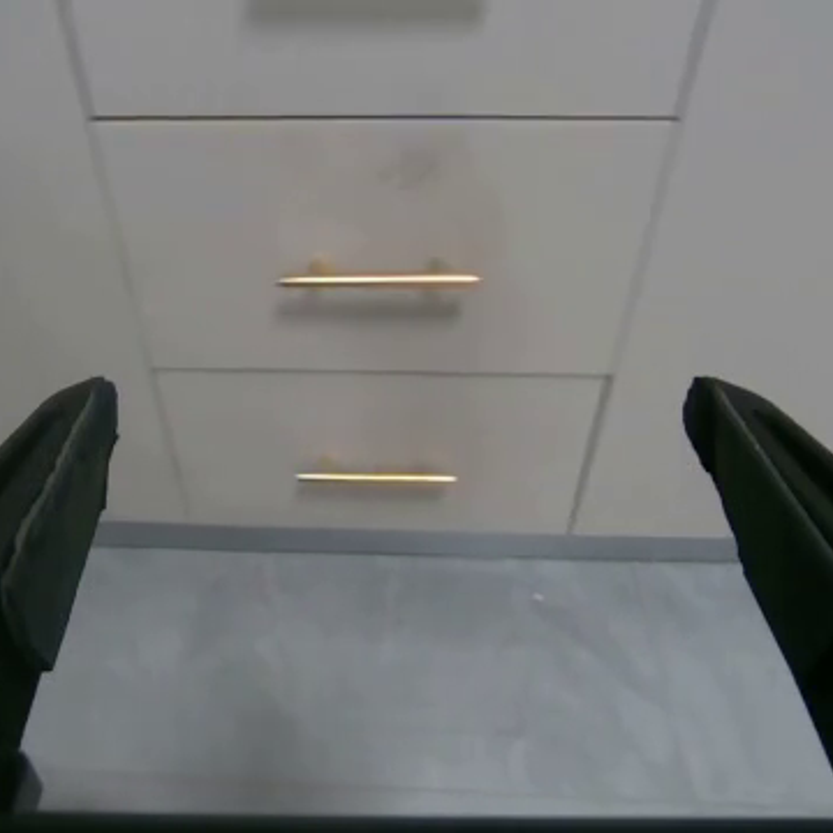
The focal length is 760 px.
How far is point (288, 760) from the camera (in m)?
0.750
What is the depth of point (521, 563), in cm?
91.2
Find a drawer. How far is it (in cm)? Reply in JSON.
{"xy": [253, 200], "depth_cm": 58.2}
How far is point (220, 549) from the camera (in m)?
0.925
